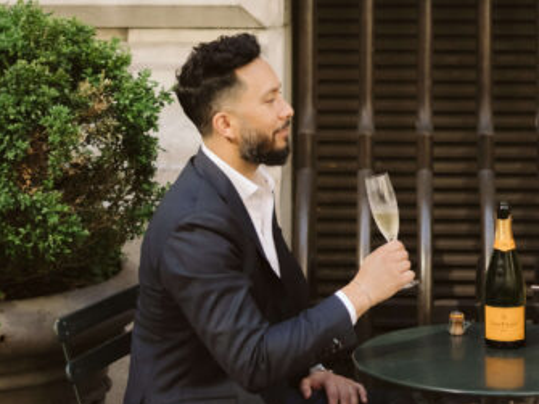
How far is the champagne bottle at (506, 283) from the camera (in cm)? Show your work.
Edges: (505, 202), (504, 348)
Actual size ≈ 38.1 cm
Size in pixels = √((505 − 504)² + (348 − 202)²) = 146 px
Focal length ≈ 1480 px
Distance from the camera = focal length × actual size / size in pixels = 1480 × 38.1 / 146 = 386.2 cm
